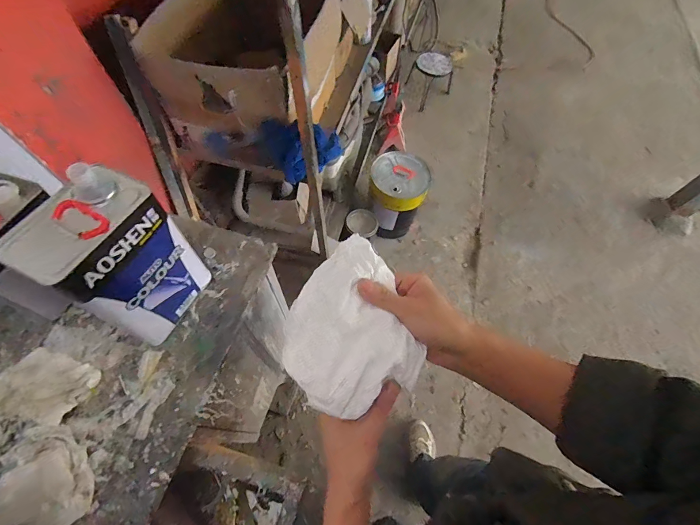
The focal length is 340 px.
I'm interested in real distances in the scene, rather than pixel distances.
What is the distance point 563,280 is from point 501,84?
139.2 centimetres

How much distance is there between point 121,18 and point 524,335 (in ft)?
5.662

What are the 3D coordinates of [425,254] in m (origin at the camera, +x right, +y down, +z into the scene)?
(0.376, -0.042, 1.654)

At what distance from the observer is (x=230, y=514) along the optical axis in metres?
0.679

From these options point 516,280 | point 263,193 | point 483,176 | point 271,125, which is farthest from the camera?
point 483,176

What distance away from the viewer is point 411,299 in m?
0.332

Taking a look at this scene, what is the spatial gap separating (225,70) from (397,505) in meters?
1.485

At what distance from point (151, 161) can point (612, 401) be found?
118.3 centimetres

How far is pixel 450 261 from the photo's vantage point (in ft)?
5.418

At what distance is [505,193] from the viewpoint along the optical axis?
1.816m

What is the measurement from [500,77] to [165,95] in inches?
86.13

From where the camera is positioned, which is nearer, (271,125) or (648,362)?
(271,125)

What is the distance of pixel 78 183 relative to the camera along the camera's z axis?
430 mm

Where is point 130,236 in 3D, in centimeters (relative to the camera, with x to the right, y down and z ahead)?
(-28.8, -3.4, 44.5)

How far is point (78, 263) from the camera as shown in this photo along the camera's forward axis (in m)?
0.395

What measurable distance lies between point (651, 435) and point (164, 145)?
1.177m

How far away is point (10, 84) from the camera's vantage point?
0.648 meters

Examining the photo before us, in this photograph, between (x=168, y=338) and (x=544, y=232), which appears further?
(x=544, y=232)

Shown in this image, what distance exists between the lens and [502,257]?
1.681 meters

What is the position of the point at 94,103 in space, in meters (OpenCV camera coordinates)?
(-0.613, -0.382, 0.818)

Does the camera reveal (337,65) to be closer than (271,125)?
No

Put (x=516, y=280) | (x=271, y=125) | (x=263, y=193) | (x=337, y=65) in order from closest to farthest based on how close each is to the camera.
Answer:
1. (x=271, y=125)
2. (x=337, y=65)
3. (x=263, y=193)
4. (x=516, y=280)

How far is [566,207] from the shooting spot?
5.671 feet
